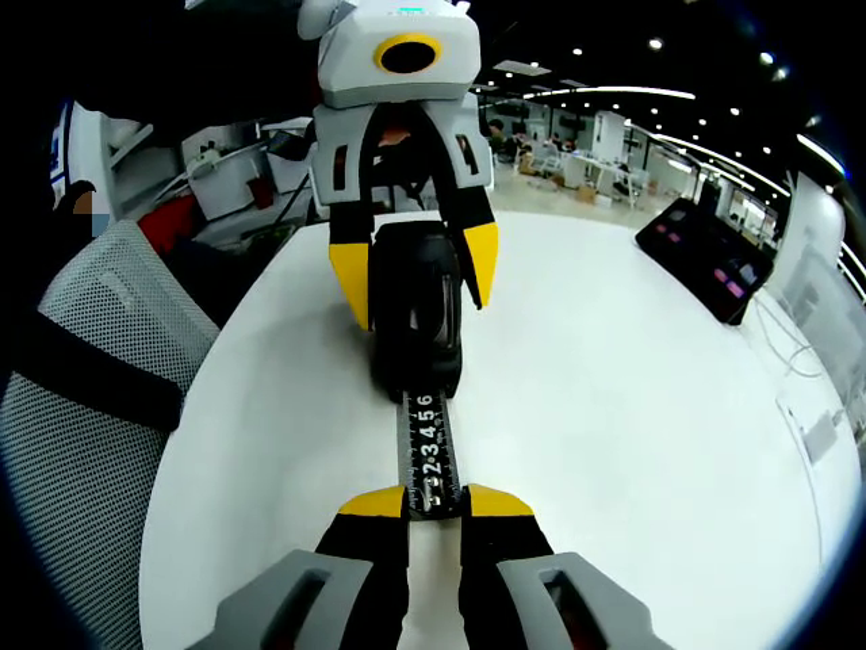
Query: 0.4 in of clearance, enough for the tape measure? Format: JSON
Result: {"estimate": false}
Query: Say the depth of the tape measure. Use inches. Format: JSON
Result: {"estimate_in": 4.7}
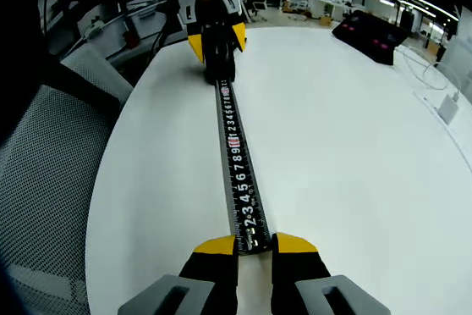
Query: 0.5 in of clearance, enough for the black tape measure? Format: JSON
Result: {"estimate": false}
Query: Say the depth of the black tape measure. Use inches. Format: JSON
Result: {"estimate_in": 5.1}
